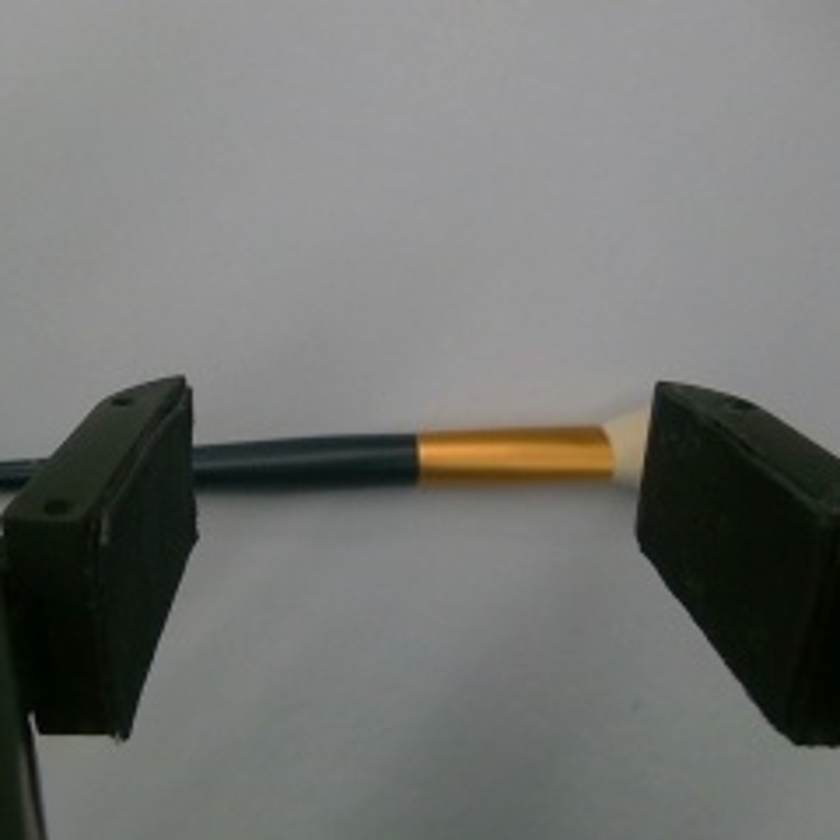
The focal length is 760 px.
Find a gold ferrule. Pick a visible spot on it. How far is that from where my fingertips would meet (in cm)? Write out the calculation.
Where the fingertips would meet: at (411, 463), depth ≈ 11.2 cm
Gold ferrule: at (505, 456), depth ≈ 17.6 cm
Forward = object depth - fingertip depth = 17.6 - 11.2 = 6.4 cm
Right of the fingertips ≈ 2.8 cm
Down from the fingertips ≈ 0.2 cm
Distance = sqrt(forward^2 + right^2 + down^2) = sqrt(6.4^2 + 2.8^2 + 0.2^2) = 7.0 cm
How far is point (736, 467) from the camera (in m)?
0.084
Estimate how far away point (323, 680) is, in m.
0.173
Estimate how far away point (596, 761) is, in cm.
17.1
